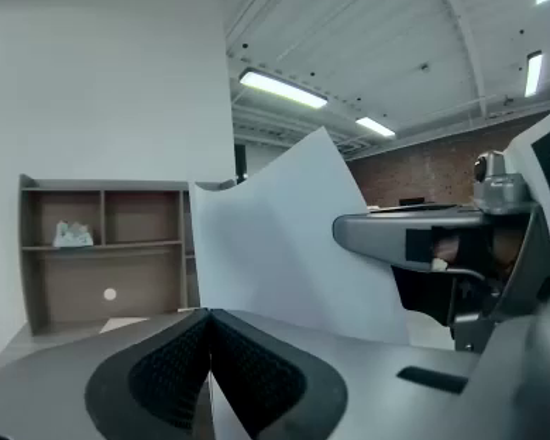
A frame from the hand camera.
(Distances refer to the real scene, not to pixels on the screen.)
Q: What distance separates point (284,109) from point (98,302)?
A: 134.4 in
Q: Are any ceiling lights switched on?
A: Yes, they're lit.
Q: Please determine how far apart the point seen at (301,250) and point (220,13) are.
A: 69.6 in
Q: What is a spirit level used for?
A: It is used to check whether a surface is perfectly horizontal or vertical.
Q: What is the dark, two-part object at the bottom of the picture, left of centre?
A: The gripper's fingers
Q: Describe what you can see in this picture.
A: A gripper with dark fingers is in front of a brown shelf unit and a large pale sheet or panel, with grey machinery on the right and a brick wall and lit ceiling lights behind.
